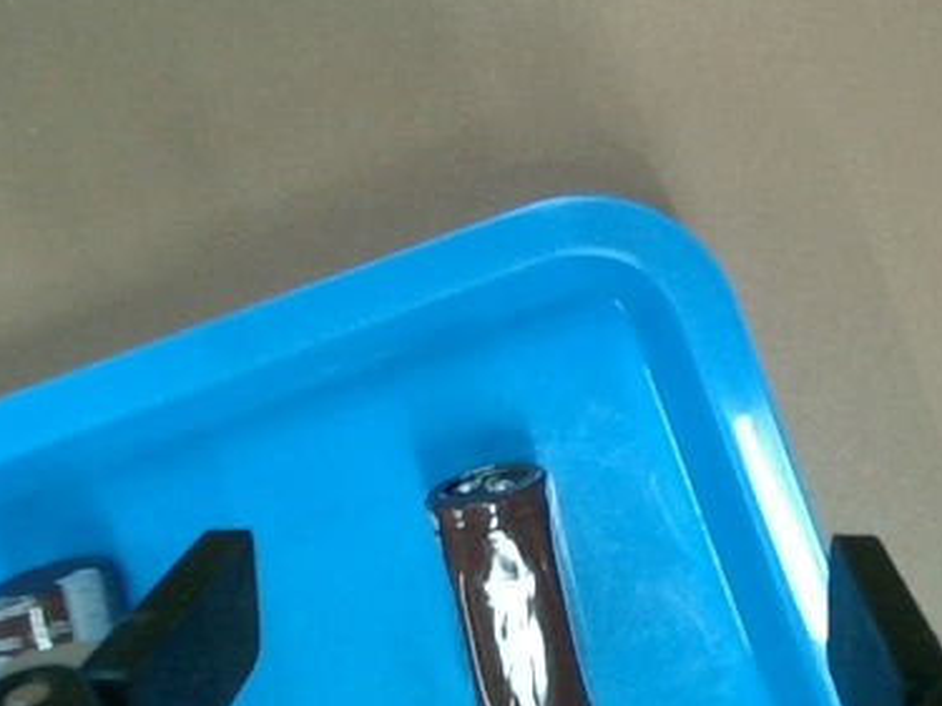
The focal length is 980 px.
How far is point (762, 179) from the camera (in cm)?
25.3
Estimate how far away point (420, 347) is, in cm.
24.8
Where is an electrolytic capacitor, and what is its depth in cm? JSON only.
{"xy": [516, 641], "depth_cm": 22.1}
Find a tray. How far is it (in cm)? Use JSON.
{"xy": [759, 473], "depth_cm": 22.3}
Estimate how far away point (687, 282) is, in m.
0.220
